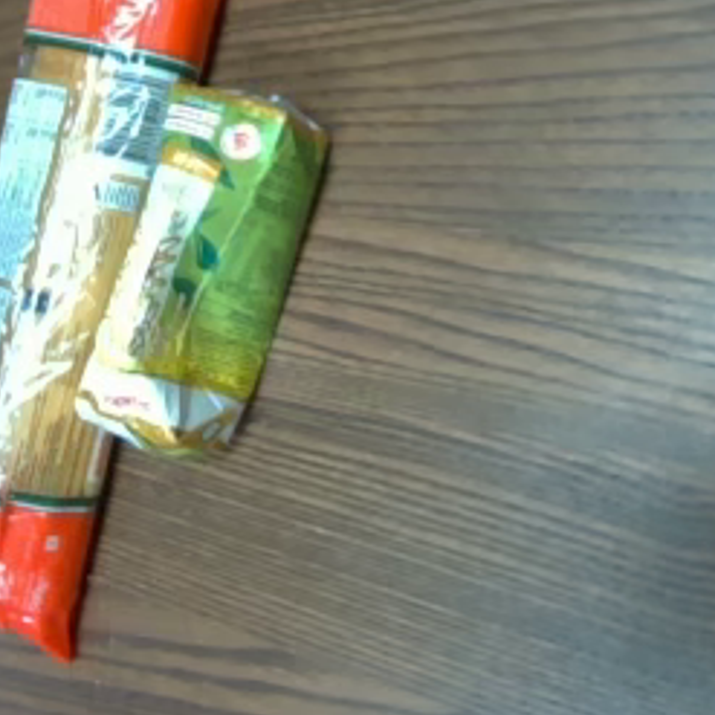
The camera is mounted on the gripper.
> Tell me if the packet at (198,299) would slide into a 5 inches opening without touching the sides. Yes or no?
Yes
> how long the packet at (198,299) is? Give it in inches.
5.1
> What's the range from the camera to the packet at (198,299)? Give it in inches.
13.4
